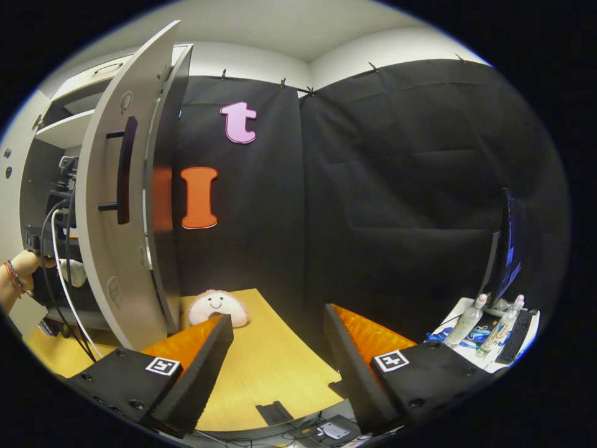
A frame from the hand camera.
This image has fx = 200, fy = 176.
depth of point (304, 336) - 45 inches.
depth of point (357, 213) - 36 inches.
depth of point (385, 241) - 32 inches.
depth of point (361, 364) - 3 inches.
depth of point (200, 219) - 31 inches.
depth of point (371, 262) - 34 inches.
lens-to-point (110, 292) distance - 5 inches.
